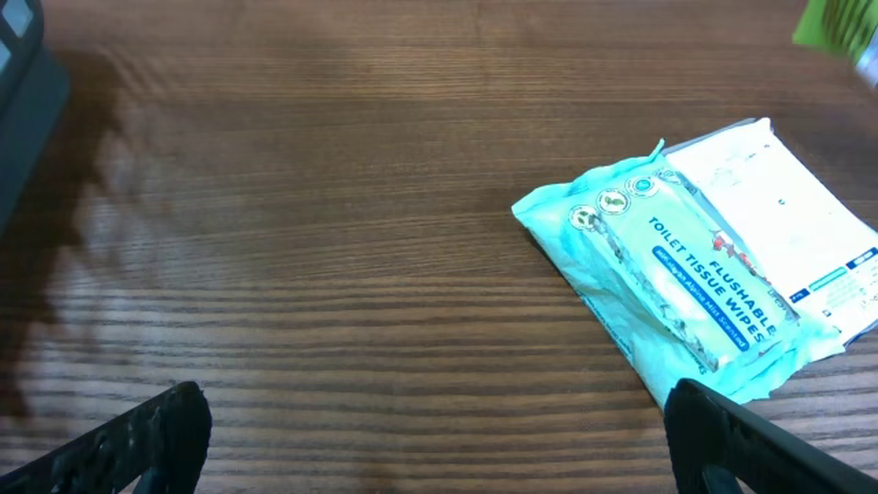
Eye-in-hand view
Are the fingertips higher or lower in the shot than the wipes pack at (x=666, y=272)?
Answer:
Lower.
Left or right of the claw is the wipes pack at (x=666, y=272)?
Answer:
Right.
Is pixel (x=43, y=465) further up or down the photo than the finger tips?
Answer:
Down.
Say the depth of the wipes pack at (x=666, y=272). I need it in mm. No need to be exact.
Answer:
183 millimeters.
